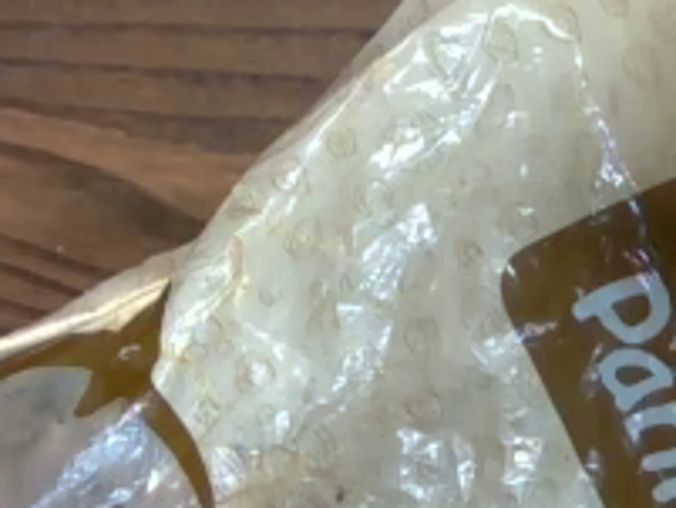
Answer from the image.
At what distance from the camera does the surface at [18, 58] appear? About 7.6 inches.
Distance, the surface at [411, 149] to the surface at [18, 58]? Best guess: 3.0 inches.
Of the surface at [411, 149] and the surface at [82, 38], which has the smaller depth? The surface at [411, 149], it seems.
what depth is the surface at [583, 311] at 5.7 inches.
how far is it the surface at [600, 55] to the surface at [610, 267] ~1.1 inches
